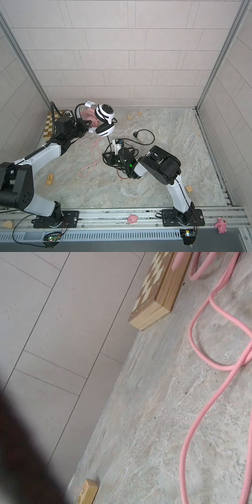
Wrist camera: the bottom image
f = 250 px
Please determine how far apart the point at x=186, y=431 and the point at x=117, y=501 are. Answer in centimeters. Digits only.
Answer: 13.0
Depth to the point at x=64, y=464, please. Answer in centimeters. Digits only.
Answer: 58.7
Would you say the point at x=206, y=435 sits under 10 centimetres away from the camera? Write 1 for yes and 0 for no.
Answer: 0
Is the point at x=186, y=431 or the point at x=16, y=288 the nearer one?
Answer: point at x=186, y=431
